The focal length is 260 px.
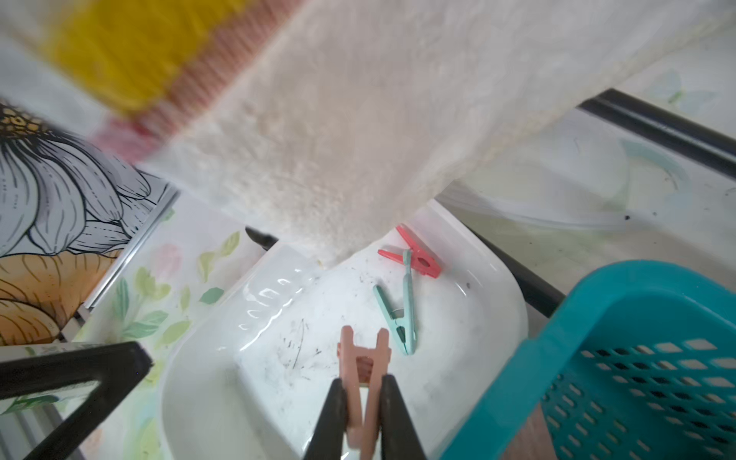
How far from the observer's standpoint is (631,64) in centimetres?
10.8

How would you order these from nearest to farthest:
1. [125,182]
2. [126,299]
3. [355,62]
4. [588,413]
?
[355,62]
[588,413]
[126,299]
[125,182]

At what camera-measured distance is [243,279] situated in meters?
0.19

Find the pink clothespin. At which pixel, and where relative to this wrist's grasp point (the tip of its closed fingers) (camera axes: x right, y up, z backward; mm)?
(363, 356), offset (0, 1, -22)

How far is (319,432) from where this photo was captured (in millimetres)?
68

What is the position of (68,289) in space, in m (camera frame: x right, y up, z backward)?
(-0.383, -0.059, -0.336)

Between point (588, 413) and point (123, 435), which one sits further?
point (123, 435)

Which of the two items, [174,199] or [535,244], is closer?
[535,244]

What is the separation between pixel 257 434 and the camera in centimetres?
22.0

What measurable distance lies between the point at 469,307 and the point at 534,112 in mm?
147

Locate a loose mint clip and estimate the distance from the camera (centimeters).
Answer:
[404,319], 21.3 centimeters

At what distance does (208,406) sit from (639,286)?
0.28 m

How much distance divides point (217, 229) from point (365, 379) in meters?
0.25

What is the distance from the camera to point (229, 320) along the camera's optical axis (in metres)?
0.21

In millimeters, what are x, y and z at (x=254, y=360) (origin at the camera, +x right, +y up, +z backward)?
(-99, -104, -239)

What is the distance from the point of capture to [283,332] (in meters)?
0.24

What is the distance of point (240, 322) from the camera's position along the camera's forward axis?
21.8 centimetres

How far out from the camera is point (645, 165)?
0.22m

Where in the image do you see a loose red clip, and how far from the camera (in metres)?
[418, 261], 0.224 metres

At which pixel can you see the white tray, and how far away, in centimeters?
(246, 383), 23.5 centimeters

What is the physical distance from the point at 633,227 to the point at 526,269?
8.9 centimetres
